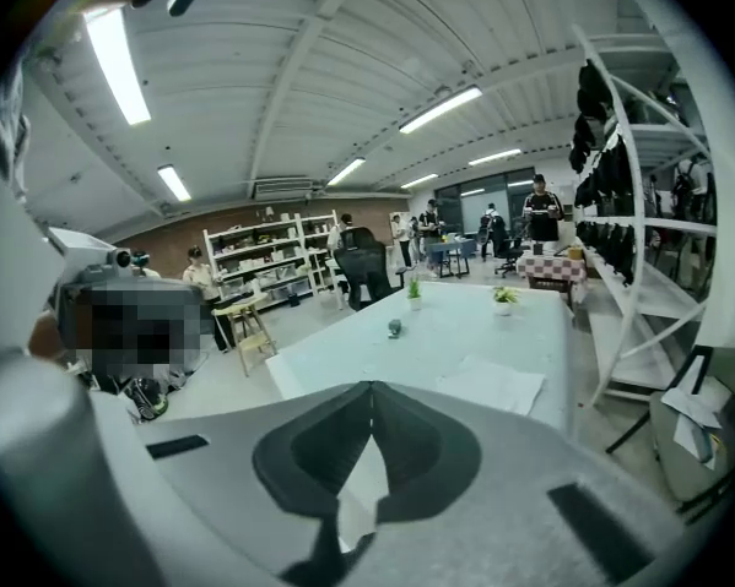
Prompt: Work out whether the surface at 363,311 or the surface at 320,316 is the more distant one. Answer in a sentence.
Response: The surface at 320,316 is further away.

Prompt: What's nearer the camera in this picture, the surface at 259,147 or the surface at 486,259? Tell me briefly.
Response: Should be the surface at 259,147.

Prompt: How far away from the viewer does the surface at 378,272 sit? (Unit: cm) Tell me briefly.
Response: 167 centimetres from the camera.

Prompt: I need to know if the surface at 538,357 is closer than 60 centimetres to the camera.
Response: Yes

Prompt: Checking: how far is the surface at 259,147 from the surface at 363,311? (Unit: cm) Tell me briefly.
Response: Best guess: 292 centimetres.

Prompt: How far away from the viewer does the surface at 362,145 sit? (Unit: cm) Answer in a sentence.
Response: It's 304 centimetres away.

